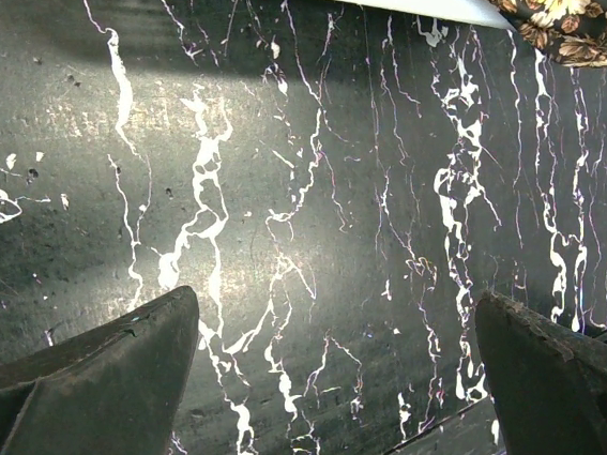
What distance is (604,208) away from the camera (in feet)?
1.571

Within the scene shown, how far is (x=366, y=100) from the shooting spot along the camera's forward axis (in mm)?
323

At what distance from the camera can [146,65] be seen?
255 millimetres

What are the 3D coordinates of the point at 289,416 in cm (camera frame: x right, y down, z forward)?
(-0.9, 13.0, 31.5)

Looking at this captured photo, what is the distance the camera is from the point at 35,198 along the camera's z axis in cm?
23.7

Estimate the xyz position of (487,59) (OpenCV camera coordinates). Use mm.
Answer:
(153, -140, 375)

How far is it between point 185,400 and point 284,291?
88 millimetres

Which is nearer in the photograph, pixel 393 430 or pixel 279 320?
pixel 279 320

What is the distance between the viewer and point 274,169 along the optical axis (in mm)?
295

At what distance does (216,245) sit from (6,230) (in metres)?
0.103

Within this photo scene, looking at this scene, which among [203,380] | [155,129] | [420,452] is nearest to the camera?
[155,129]

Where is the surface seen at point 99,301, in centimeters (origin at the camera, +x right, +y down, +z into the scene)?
(-10.8, 4.0, 25.4)

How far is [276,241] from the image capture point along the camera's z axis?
30.0 cm

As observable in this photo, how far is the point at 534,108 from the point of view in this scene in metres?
0.409

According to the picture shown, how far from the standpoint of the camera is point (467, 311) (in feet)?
1.278

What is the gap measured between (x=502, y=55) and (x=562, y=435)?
14.61 inches

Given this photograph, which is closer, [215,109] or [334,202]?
[215,109]

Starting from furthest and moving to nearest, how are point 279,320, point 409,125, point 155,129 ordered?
point 409,125 > point 279,320 > point 155,129

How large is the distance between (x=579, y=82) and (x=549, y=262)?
0.595ft

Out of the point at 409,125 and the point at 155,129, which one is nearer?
the point at 155,129

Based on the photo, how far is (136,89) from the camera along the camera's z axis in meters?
0.254

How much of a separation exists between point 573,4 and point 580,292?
35.8 cm

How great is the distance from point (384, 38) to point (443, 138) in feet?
0.294
